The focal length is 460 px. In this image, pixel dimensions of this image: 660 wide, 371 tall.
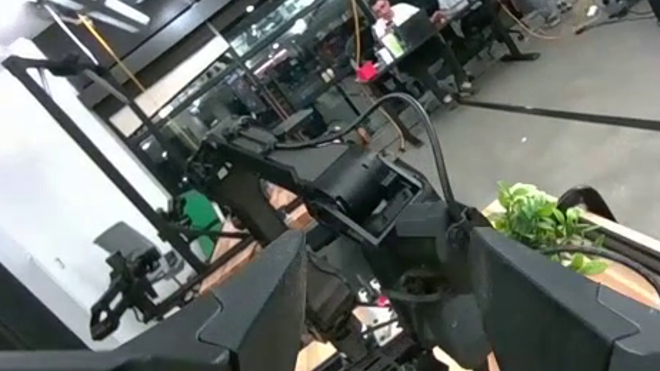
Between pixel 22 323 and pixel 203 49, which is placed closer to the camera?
pixel 22 323

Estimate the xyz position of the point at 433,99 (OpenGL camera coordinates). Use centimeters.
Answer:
(107.5, 89.4, -475.3)

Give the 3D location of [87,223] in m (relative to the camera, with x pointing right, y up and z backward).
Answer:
(-2.100, -0.327, -4.158)

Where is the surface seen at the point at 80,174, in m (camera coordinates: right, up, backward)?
(-2.215, 0.098, -4.253)

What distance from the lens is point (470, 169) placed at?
10.631 ft

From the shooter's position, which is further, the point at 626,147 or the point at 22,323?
the point at 22,323

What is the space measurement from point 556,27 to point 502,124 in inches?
69.25

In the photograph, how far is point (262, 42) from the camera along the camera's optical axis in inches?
183.90

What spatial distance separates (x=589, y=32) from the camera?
392.3 cm

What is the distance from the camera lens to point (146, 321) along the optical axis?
6.049ft

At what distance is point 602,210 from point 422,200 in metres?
0.43

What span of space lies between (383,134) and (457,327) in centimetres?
466.4

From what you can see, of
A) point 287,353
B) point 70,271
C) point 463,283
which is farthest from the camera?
point 70,271

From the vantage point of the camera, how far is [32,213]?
3.79m

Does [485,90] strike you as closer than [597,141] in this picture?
No

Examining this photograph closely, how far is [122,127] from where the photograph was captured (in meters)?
4.80

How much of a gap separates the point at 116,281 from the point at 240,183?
58.00 inches

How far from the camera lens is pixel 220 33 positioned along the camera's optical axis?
15.363 ft

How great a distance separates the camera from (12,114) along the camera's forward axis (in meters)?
4.08

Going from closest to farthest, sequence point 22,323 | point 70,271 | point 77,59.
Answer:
point 77,59, point 22,323, point 70,271

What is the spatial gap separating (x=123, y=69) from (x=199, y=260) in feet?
11.61

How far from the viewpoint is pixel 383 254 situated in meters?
0.39

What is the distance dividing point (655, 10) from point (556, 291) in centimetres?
404.6
